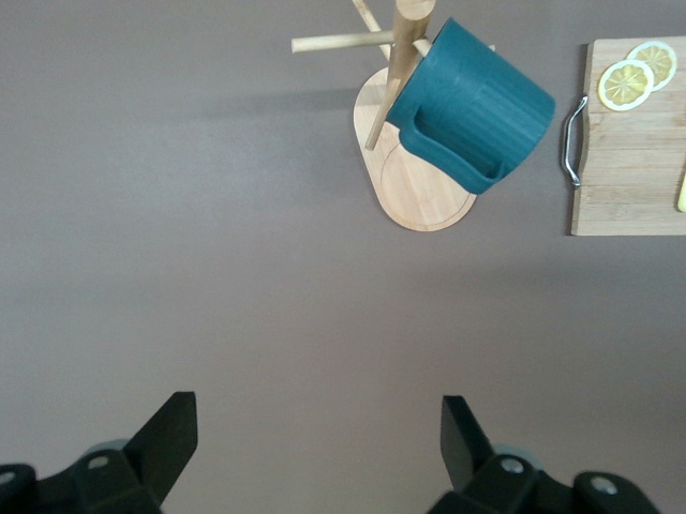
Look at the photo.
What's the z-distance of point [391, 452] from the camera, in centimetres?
Approximately 64.2 cm.
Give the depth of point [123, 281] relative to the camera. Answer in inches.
It's 24.5 in away.
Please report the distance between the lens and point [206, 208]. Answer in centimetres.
It's about 59.1 cm away.
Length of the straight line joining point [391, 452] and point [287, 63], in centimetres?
That's roughly 58.6 cm.
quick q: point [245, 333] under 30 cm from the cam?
No
